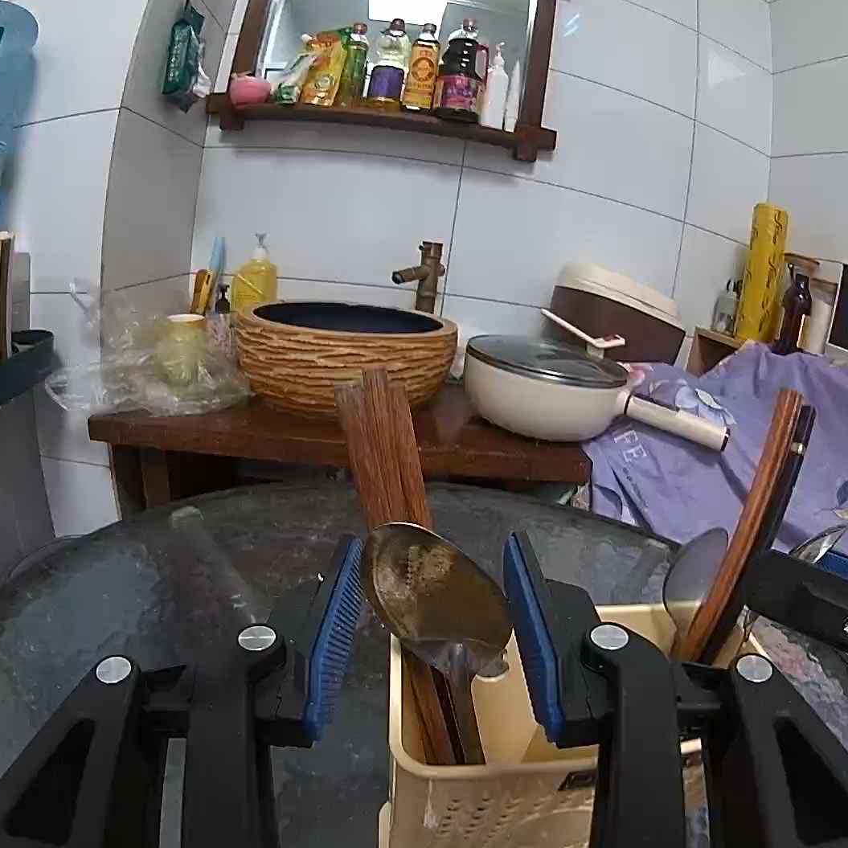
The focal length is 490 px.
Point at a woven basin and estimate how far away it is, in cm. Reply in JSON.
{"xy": [348, 352], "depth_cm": 68.0}
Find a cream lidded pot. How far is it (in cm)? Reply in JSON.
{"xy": [550, 384], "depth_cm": 71.4}
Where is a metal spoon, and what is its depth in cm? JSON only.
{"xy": [437, 593], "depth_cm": 12.1}
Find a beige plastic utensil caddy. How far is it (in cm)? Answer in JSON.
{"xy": [477, 818], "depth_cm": 11.7}
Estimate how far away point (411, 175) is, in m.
1.00
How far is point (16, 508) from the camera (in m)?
0.61
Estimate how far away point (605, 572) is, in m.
0.47
